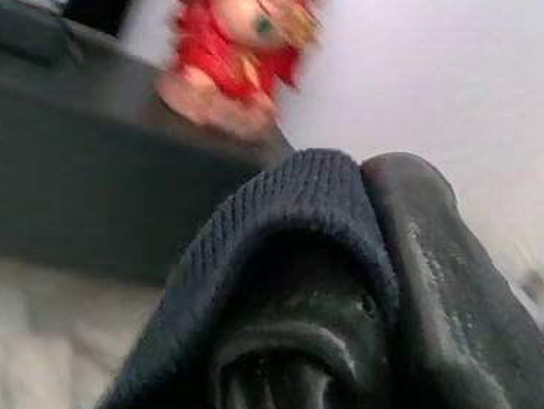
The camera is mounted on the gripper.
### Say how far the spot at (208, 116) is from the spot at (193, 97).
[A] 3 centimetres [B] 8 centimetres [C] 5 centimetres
C

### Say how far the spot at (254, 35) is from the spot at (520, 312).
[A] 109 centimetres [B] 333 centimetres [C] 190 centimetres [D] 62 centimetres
A

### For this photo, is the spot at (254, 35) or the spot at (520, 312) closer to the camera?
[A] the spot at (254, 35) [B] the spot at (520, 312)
B

